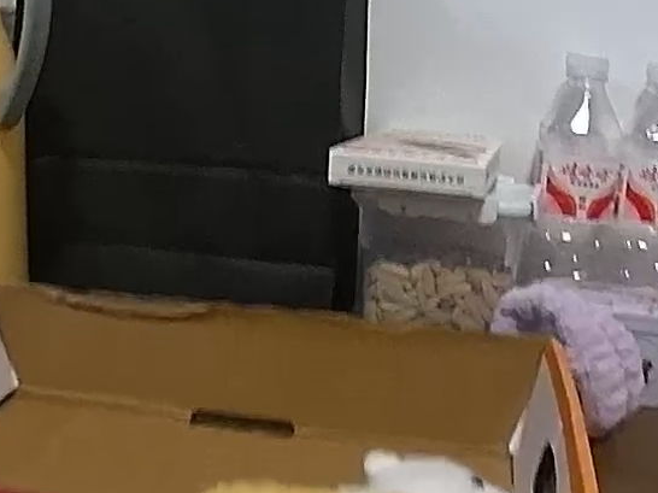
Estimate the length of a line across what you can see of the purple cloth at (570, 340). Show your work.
Actual span: about 9.7 cm
Opposite edges: (521, 287), (634, 409)
Span in pixels = sqrt((634 - 521)^2 + (409 - 287)^2) = 166 px
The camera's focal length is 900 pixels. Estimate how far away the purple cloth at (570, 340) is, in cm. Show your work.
Depth = focal length * actual span / span in pixels = 900 * 9.7 / 166 = 52.6 cm
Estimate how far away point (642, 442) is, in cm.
50.9
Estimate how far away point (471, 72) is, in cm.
65.3
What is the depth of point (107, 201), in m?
0.636
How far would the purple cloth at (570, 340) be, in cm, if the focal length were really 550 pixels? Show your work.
Depth = focal length * actual span / span in pixels = 550 * 9.7 / 166 = 32.1 cm
